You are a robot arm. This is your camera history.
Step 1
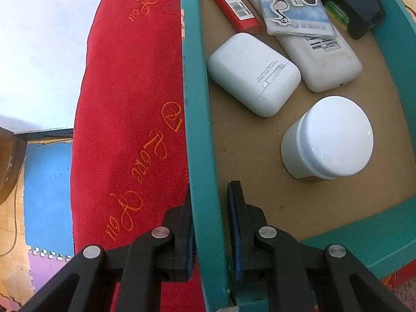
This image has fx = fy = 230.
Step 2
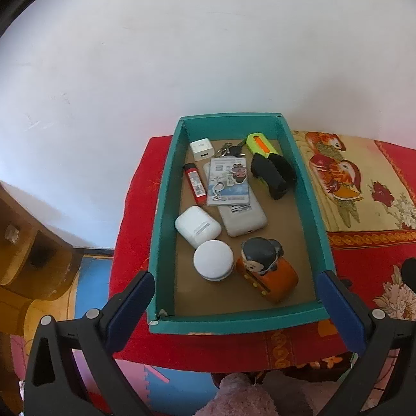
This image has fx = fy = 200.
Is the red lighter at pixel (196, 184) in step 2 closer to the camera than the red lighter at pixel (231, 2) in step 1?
nope
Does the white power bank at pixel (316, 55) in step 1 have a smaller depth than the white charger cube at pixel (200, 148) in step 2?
yep
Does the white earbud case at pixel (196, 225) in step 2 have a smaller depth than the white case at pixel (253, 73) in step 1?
nope
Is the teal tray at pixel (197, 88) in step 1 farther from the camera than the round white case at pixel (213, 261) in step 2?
nope
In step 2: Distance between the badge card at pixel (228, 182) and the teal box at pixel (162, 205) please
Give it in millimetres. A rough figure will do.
101
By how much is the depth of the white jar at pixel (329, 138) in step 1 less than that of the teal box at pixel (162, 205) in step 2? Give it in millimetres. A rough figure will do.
134
